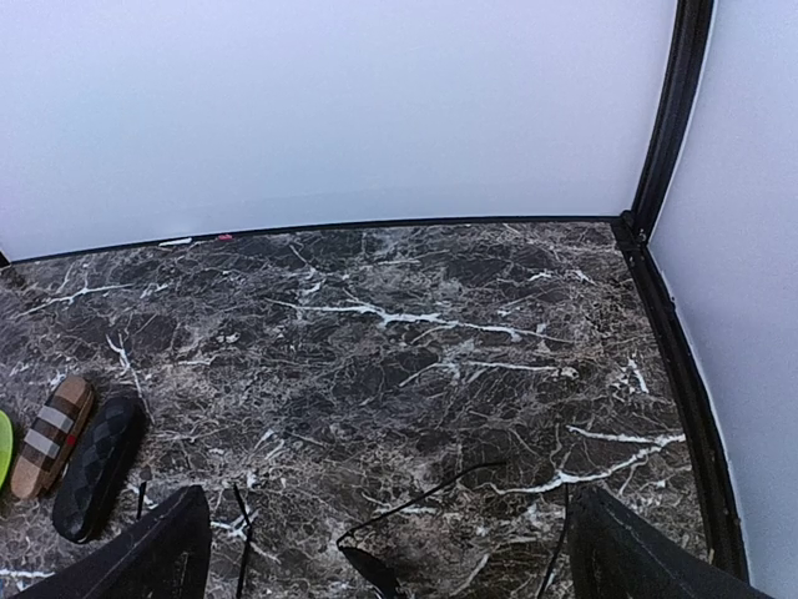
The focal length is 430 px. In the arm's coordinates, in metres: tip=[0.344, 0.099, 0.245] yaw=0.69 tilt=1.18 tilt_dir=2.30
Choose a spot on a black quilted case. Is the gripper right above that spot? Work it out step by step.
Black quilted case: at (104, 456)
Where the gripper would land: (420, 584)
Gap right in the image ≈ -0.287 m
Gap up in the image ≈ 0.083 m
Image right, in the arm's axes = (cos(yaw), sin(yaw)) = (cos(0.69), sin(0.69)) = (0.771, 0.637)
Image up, in the arm's axes = (-sin(yaw), cos(yaw)) = (-0.637, 0.771)
Move = gap right * image right + gap up * image up = -0.287 * (0.771, 0.637) + 0.083 * (-0.637, 0.771) = (-0.274, -0.119) m
New position = tip + move = (0.344, 0.099) + (-0.274, -0.119) = (0.070, -0.020) m
Length of the move = sqrt((-0.274)^2 + (-0.119)^2) = 0.299 m
Lined up (within 0.02 m)? 0.299 >= 0.02, so no
